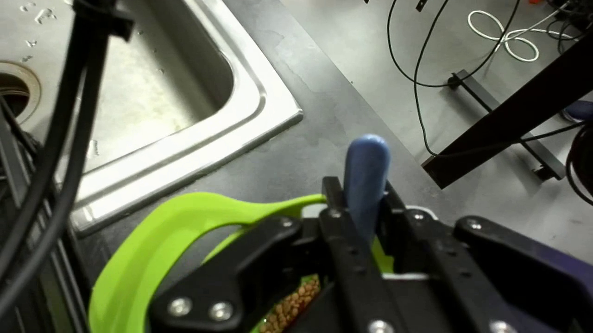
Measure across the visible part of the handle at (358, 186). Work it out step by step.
Real size ≈ 1.8 cm
Edges: (343, 184), (384, 191)
Size in the image = sqrt((384 - 343)^2 + (191 - 184)^2) = 42 px
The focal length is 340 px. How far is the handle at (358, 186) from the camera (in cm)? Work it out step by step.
Distance = focal length * real size / size in the image = 340 * 1.8 / 42 = 14.6 cm
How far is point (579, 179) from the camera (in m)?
0.467
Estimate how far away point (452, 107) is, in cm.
153.4
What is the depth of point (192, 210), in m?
0.175
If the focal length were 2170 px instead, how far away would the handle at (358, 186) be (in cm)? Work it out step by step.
Distance = focal length * real size / size in the image = 2170 * 1.8 / 42 = 93.0 cm
